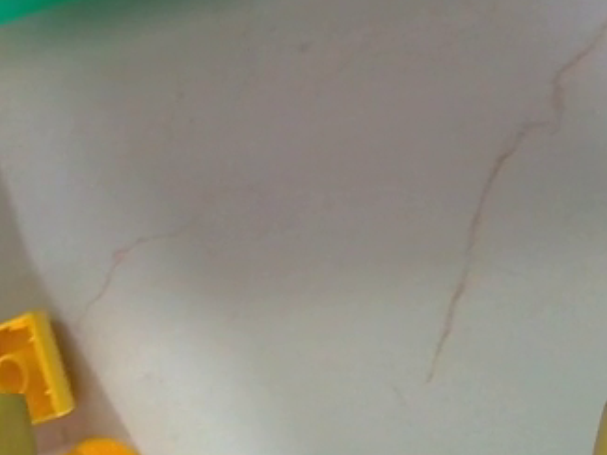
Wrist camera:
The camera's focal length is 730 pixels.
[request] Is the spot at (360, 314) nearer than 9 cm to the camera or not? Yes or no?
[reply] no
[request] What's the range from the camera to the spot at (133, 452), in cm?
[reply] The spot at (133, 452) sits about 23.6 cm away.
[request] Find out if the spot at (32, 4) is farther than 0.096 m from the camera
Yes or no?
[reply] yes
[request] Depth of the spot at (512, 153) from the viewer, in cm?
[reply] I'd say 19.1 cm.
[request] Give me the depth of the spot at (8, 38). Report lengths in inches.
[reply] It's about 9.7 in away.
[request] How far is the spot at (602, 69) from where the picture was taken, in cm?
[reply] 18.3 cm from the camera.
